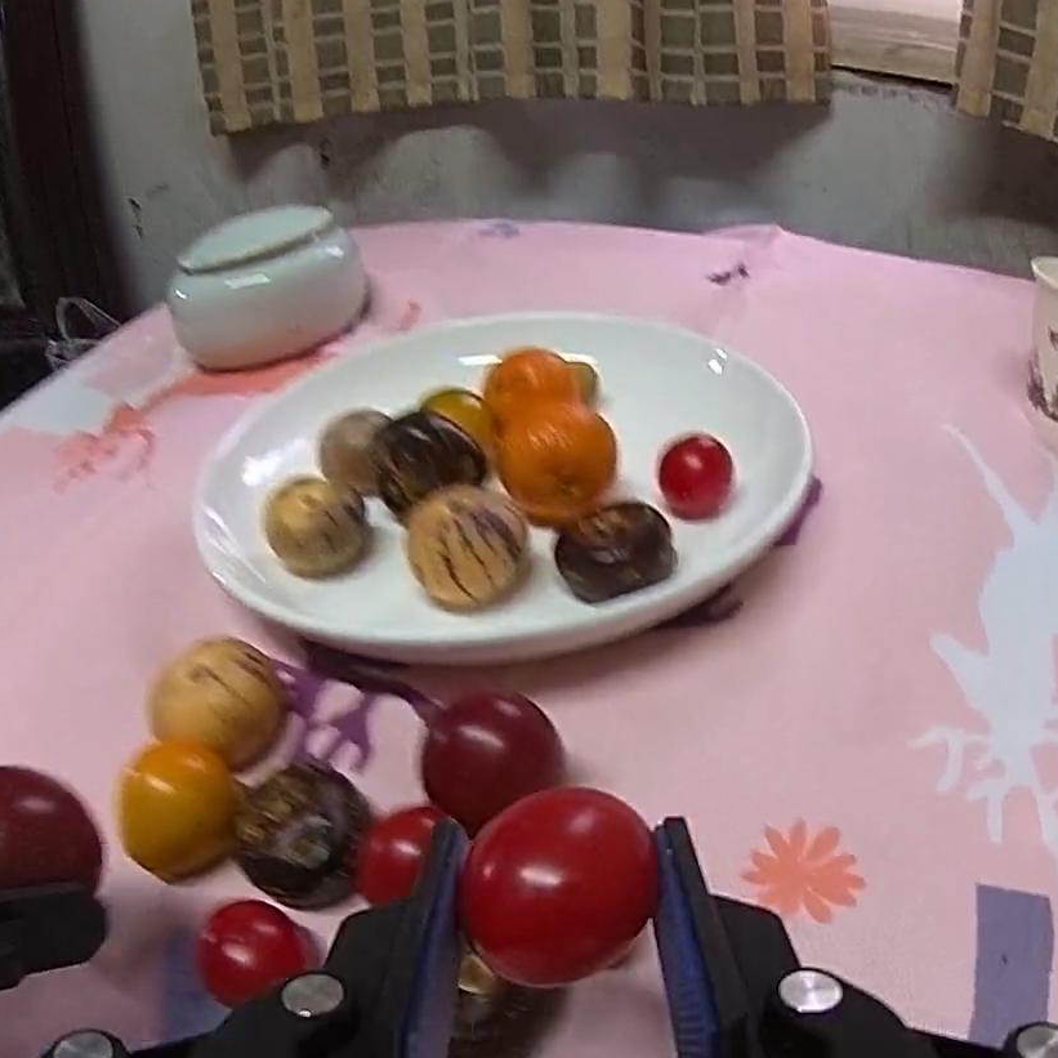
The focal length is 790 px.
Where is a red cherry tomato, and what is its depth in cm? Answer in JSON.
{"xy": [563, 875], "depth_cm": 10.3}
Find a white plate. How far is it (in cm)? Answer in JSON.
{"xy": [672, 382], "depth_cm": 37.1}
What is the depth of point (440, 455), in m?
0.29
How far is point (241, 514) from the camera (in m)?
0.32
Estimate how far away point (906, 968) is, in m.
0.18
